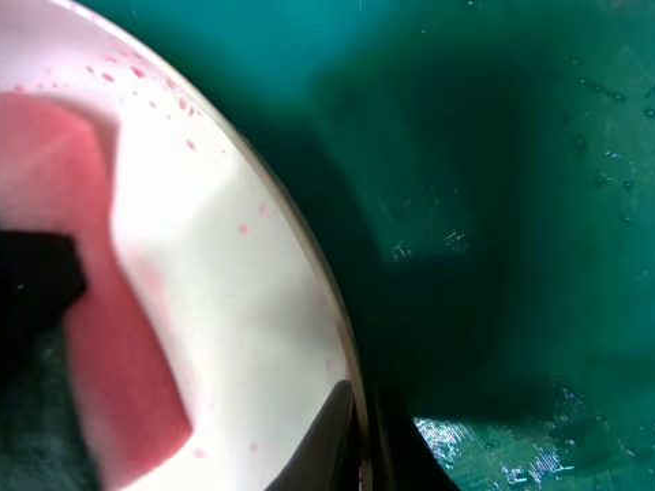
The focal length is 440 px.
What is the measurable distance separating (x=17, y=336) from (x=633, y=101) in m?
0.144

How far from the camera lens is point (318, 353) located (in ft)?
0.328

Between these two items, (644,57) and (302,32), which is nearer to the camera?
(644,57)

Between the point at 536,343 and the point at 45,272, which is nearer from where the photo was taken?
the point at 536,343

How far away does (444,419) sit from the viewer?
98mm

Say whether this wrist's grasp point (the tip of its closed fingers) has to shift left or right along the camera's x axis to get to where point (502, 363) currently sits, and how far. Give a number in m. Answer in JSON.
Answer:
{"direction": "right", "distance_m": 0.030}

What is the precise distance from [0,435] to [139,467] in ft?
0.116

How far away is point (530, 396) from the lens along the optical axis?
9.0cm

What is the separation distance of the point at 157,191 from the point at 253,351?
0.147 feet

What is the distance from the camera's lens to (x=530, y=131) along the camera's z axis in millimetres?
80

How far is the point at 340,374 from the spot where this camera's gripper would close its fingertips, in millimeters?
8

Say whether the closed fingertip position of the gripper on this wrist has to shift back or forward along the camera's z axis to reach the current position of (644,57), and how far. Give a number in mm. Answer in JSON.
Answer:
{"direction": "back", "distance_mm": 24}

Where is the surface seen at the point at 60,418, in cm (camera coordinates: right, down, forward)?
(-6.7, 4.4, 11.7)

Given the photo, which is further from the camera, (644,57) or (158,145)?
(158,145)

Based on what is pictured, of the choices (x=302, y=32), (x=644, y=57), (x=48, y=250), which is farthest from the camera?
(x=48, y=250)

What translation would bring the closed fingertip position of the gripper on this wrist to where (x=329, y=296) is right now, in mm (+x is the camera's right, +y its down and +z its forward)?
(-7, -23, 1)

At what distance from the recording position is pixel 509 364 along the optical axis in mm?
90

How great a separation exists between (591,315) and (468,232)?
2.9cm

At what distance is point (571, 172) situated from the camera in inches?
3.10

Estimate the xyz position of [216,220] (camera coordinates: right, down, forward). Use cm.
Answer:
(-2.5, -0.6, 10.4)

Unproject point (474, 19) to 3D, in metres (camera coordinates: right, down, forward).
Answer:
(0.027, -0.042, 0.079)

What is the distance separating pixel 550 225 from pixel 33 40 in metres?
0.123

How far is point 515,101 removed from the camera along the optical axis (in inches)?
3.14

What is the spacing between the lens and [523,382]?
3.55 inches

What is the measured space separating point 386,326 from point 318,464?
0.042 meters

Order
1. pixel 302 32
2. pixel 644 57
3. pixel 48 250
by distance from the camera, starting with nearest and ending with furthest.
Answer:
pixel 644 57, pixel 302 32, pixel 48 250

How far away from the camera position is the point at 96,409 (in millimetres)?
118
